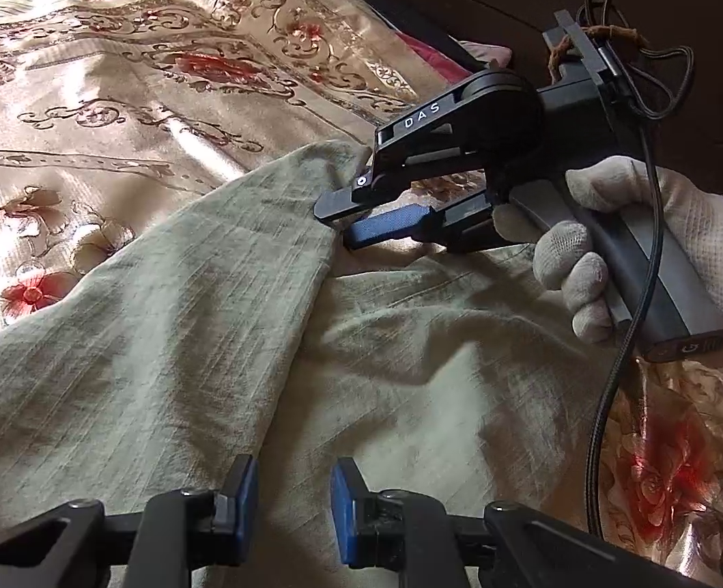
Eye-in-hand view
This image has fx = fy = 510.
Give me the range from the camera to the surface at x=327, y=108. -> 0.516 m
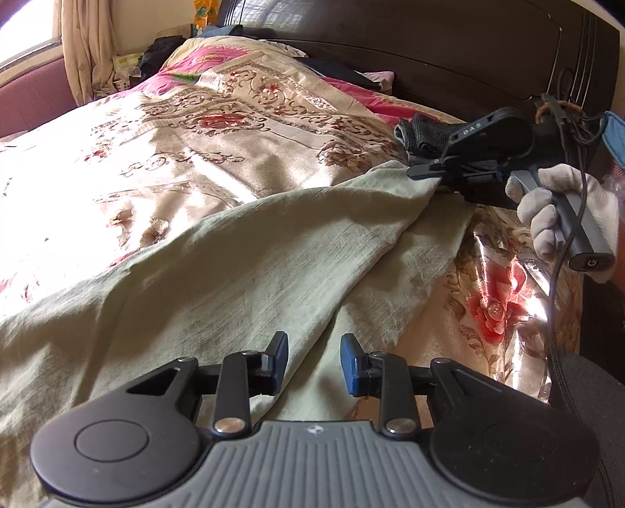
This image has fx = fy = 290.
Give me the range from the camera to the surface at x=398, y=215. -> 0.254 m
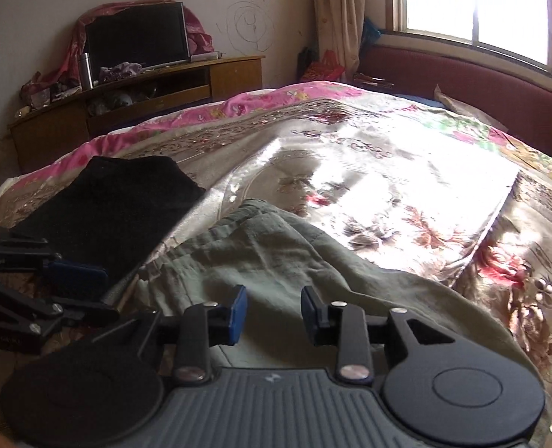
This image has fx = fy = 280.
Give me the range from the camera to the surface at x=391, y=162. -> 0.485 m
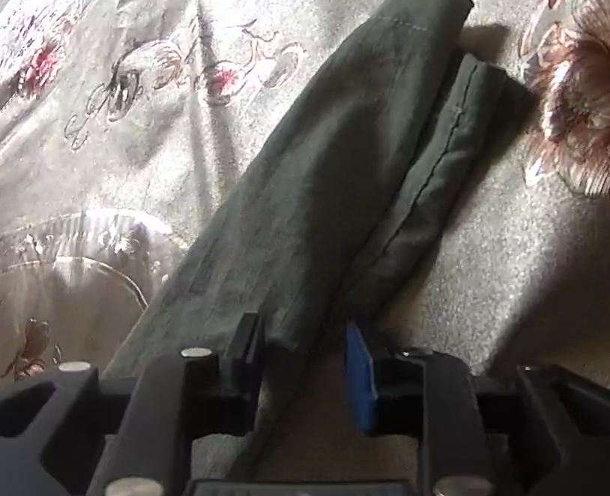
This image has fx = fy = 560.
Give me the range from the camera to the surface at x=226, y=101. -> 0.254 m
